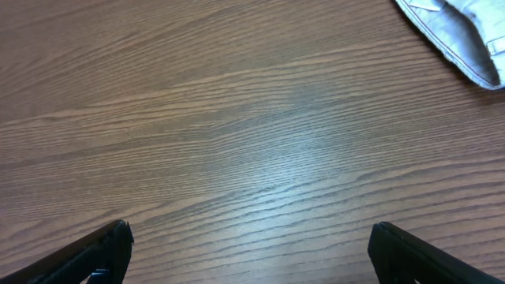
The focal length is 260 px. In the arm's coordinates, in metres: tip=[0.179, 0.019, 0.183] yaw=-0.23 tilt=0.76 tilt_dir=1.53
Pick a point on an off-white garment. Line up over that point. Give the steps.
Off-white garment: pixel (461, 24)
Going straight down, the gripper lands at: (282, 227)
Gap right in the picture: about 0.204 m
Gap up in the picture: about 0.211 m
Picture right, in the arm's axes = (cos(yaw), sin(yaw)) = (cos(-0.23), sin(-0.23)) = (0.974, -0.228)
Picture up, in the arm's axes = (-sin(yaw), cos(yaw)) = (0.228, 0.974)
Move = gap right * picture right + gap up * picture up = 0.204 * (0.974, -0.228) + 0.211 * (0.228, 0.974) = (0.247, 0.159) m
New position = tip + move = (0.179, 0.019) + (0.247, 0.159) = (0.426, 0.178) m
Length of the move = sqrt(0.247^2 + 0.159^2) = 0.294 m
Lined up to begin with (within 0.02 m)? 0.294 >= 0.02, so no
